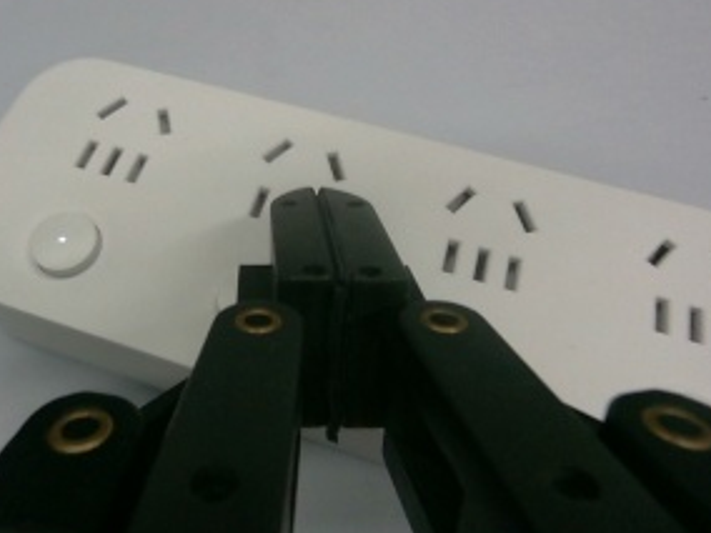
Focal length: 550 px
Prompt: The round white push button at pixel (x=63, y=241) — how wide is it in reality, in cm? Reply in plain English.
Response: The round white push button at pixel (x=63, y=241) is approximately 1.6 centimetres in width.

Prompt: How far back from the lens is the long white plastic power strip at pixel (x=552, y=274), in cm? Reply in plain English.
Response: From where the picture was taken, the long white plastic power strip at pixel (x=552, y=274) is about 11.5 centimetres away.

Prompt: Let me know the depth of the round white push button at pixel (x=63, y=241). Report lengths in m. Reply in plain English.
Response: From the lens, the round white push button at pixel (x=63, y=241) is about 0.120 metres away.

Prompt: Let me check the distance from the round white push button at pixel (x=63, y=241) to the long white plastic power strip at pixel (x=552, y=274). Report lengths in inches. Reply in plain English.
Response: The round white push button at pixel (x=63, y=241) and the long white plastic power strip at pixel (x=552, y=274) sit about 4.2 inches from each other.

